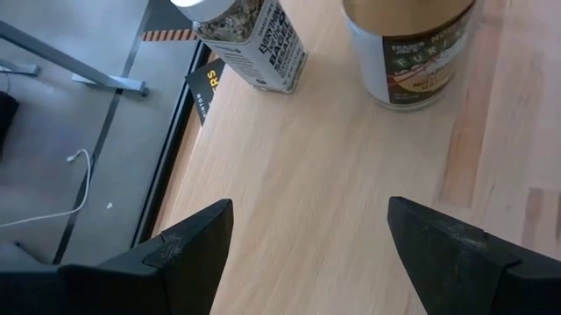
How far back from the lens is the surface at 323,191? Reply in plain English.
The z-distance from the camera to the surface at 323,191 is 7.9 in.
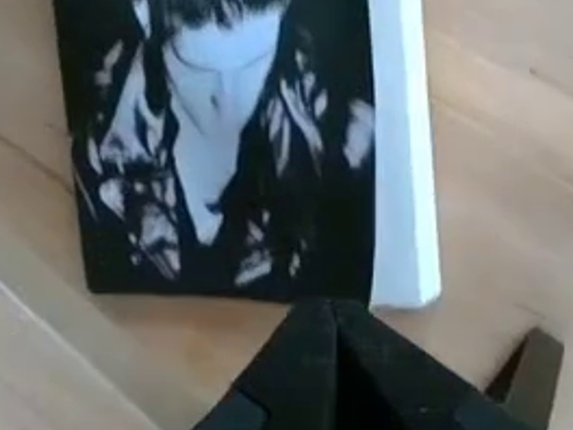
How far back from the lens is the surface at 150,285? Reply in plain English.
The z-distance from the camera to the surface at 150,285 is 10.5 in.
